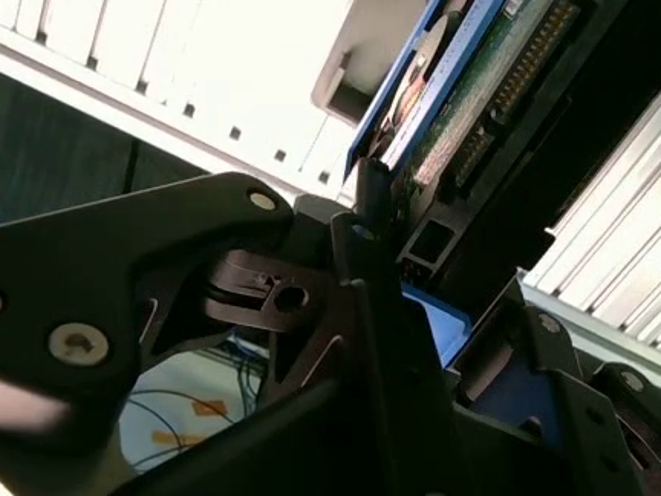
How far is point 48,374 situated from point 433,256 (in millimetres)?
86

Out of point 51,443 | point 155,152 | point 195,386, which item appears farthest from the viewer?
point 195,386

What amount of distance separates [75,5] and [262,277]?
438 millimetres

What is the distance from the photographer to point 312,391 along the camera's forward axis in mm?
85

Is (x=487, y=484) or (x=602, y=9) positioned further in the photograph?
(x=602, y=9)

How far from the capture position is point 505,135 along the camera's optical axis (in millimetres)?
120

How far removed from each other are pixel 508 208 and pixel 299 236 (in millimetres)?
45

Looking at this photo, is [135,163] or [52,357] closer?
[52,357]

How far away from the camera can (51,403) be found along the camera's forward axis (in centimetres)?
6.6

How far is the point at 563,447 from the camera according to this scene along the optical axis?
8.9 cm

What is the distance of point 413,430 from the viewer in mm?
76

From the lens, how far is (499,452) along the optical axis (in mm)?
87

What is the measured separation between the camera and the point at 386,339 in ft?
0.30

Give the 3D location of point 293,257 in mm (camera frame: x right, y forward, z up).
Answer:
(-7, 113, -2)

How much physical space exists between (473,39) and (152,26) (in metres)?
0.38

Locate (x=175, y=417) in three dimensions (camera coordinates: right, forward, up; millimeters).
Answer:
(-410, 1621, -449)

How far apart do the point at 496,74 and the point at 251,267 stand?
61 mm

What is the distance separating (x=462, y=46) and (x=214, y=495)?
0.384 ft

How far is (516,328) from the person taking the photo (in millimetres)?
125

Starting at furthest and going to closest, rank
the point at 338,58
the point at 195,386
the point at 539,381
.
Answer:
the point at 195,386 → the point at 338,58 → the point at 539,381

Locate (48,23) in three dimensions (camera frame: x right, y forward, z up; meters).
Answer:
(-0.212, 0.477, 0.169)

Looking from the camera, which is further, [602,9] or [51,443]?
[602,9]

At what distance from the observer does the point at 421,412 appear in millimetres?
79
